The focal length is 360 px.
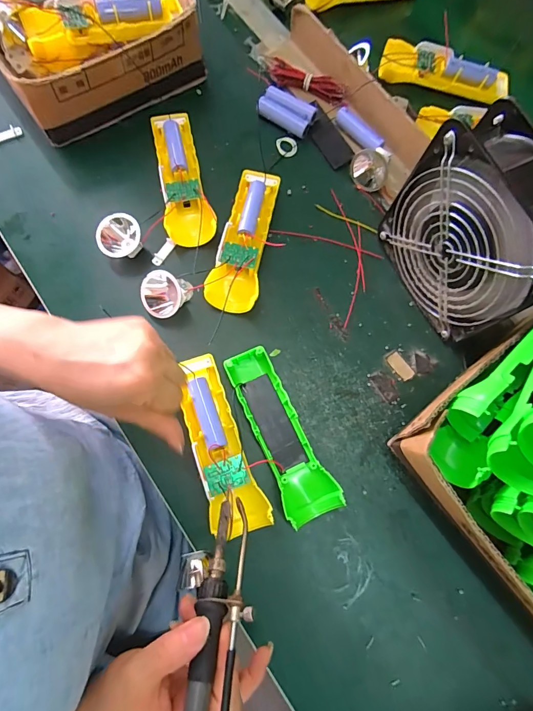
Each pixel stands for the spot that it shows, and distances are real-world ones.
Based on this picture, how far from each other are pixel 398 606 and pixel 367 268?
327mm

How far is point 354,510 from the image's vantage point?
33.1 centimetres

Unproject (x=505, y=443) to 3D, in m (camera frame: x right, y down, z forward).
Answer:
(0.153, 0.057, 0.234)

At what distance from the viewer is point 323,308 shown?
15.26 inches

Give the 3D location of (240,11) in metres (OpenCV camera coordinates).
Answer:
(-0.035, -0.456, 0.501)

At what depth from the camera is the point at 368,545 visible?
32.4cm

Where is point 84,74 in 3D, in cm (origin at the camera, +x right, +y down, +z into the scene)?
(-17.6, -27.2, 35.9)

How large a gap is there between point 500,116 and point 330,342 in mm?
221

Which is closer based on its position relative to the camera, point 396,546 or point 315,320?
point 396,546

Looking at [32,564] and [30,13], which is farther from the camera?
[30,13]

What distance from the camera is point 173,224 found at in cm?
37.7

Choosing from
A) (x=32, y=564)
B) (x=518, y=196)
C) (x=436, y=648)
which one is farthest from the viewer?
(x=436, y=648)

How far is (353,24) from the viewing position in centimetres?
55.0

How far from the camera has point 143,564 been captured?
1.071ft

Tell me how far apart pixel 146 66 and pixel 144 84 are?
1.9cm

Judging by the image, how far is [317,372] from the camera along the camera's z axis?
0.367m

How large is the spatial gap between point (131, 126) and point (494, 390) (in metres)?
0.464

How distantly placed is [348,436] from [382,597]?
0.460 ft

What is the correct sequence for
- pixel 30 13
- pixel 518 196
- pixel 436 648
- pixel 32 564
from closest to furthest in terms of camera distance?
pixel 32 564 < pixel 518 196 < pixel 436 648 < pixel 30 13

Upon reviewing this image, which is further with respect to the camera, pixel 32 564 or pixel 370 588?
pixel 370 588

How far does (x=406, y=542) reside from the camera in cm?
32.6

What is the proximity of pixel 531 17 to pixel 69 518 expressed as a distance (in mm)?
1046

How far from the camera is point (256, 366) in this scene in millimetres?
360
